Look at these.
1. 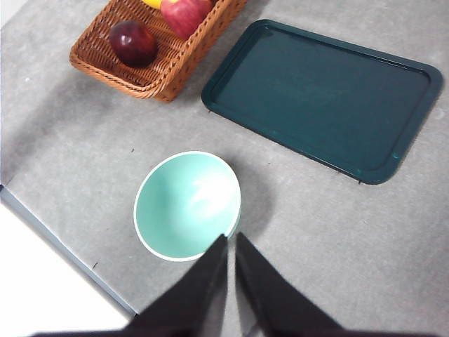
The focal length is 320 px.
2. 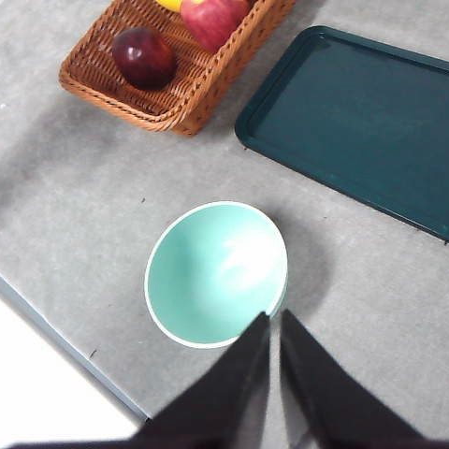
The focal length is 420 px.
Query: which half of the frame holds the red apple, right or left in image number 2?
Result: left
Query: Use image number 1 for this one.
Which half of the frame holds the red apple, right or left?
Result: left
